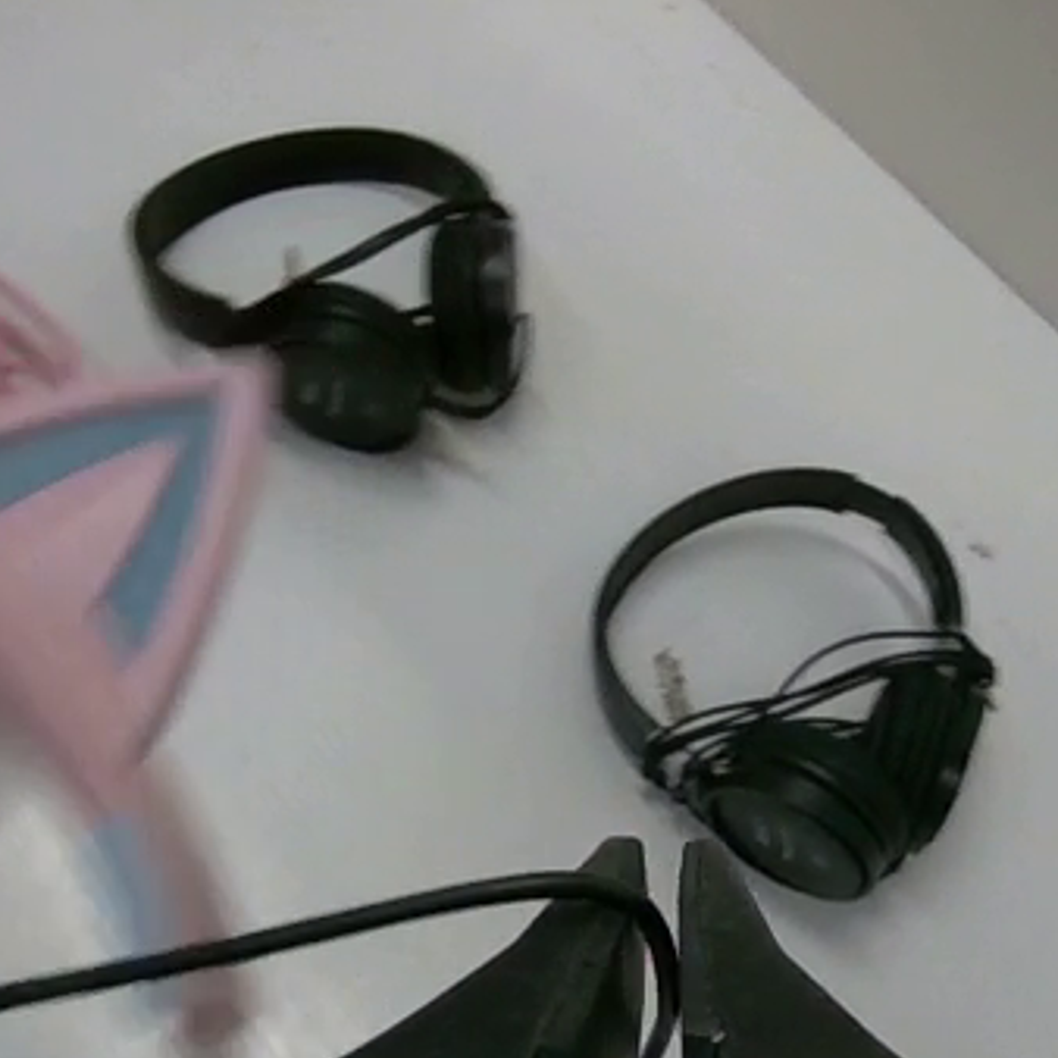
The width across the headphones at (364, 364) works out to 5 inches.
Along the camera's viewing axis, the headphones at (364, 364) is 18 inches out.
